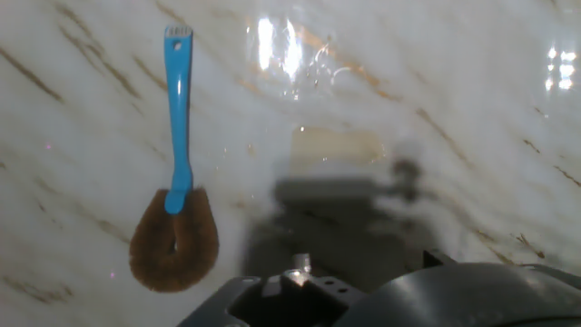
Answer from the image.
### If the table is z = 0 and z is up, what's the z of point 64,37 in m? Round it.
0.00 m.

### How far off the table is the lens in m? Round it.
0.42 m.

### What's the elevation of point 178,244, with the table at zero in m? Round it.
0.04 m.

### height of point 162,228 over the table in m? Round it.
0.04 m.

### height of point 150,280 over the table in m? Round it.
0.04 m.

